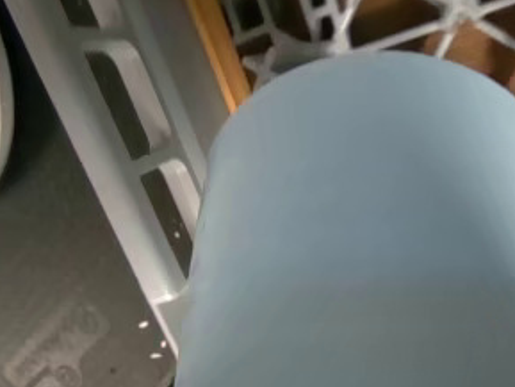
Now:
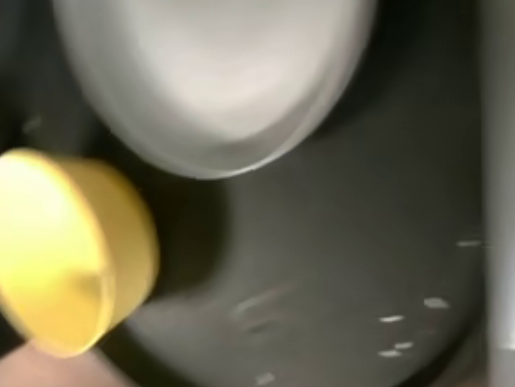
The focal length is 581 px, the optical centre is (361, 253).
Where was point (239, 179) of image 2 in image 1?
out of view
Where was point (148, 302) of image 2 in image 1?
out of view
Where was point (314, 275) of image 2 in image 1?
[63, 311]
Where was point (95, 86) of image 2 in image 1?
out of view
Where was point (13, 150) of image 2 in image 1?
out of view
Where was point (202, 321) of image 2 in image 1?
out of view
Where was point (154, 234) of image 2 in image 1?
out of view
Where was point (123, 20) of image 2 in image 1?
out of view
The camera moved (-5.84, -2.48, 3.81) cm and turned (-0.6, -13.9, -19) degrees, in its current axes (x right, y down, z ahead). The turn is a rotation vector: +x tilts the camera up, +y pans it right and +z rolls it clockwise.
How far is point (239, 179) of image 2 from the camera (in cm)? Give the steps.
Same point in image 1: out of view, so can't triangulate
Depth by eye ≈ 30.7 cm
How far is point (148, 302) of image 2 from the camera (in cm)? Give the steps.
Same point in image 1: out of view, so can't triangulate
Depth by eye ≈ 37.3 cm
